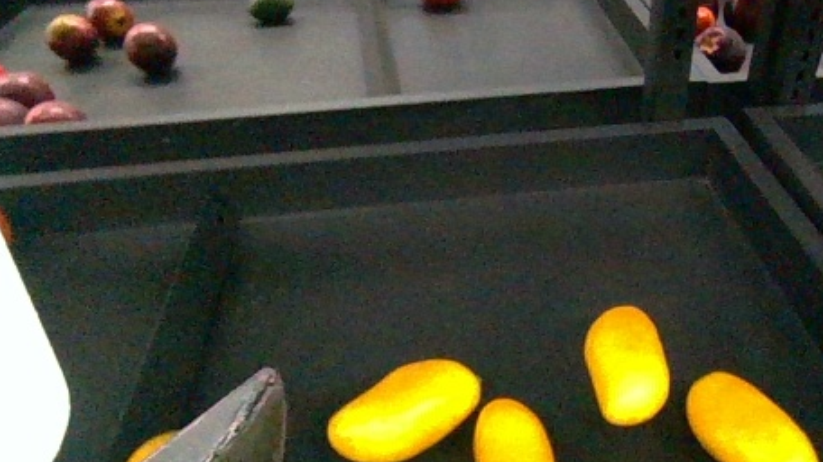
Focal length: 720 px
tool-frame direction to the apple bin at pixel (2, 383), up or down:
down
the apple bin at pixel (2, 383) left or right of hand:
left
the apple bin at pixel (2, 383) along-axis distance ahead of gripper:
0.09 metres
